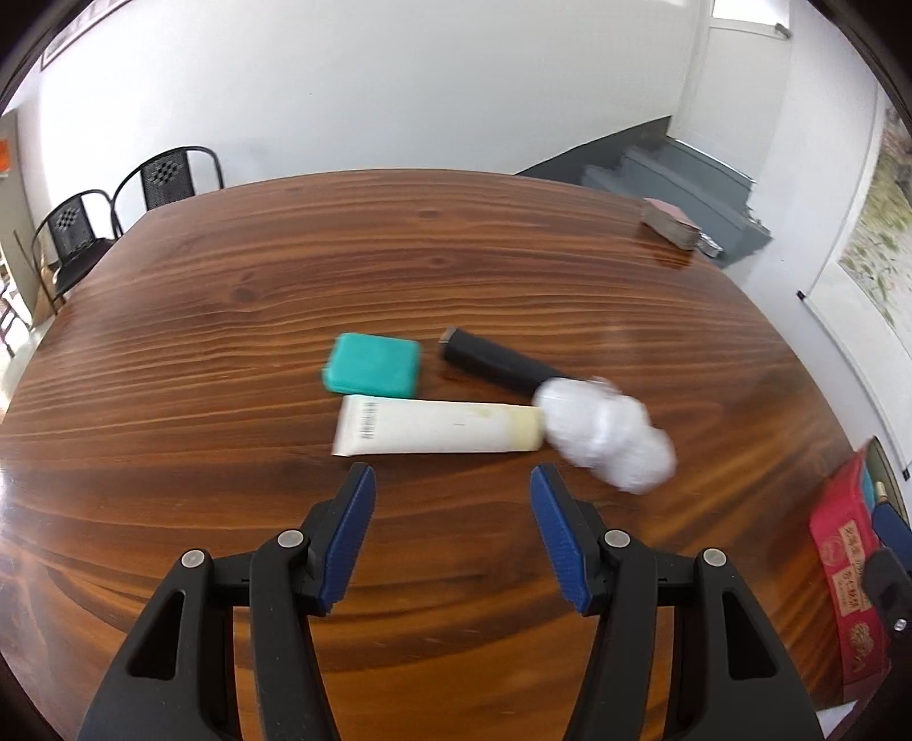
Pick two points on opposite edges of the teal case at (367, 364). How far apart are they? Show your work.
Actual size ≈ 5.2 cm
Edges: (328, 361), (417, 369)
Apparent size = √((417 - 328)² + (369 - 361)²) = 89 px
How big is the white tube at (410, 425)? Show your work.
Actual size ≈ 10.2 cm
Edges: (337, 425), (542, 425)
Apparent size = 542 - 337 = 205 px
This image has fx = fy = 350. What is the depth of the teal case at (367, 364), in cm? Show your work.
Distance from the camera = focal length · actual size / apparent size = 350 · 5.2 / 89 = 20.4 cm
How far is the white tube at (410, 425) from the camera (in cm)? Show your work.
Distance from the camera = focal length · actual size / apparent size = 350 · 10.2 / 205 = 17.4 cm
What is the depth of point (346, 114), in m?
1.22
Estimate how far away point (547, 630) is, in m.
0.12
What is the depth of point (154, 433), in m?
0.16
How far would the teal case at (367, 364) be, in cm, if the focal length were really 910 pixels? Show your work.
Distance from the camera = focal length · actual size / apparent size = 910 · 5.2 / 89 = 53.2 cm
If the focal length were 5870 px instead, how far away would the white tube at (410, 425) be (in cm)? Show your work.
Distance from the camera = focal length · actual size / apparent size = 5870 · 10.2 / 205 = 292.1 cm
